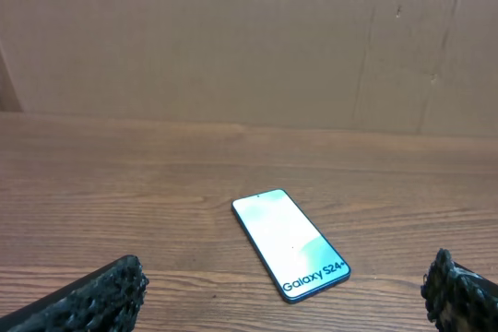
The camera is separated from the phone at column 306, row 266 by 29.6 cm.
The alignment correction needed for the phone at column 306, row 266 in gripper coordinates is 1.6 cm to the right and 14.7 cm down.
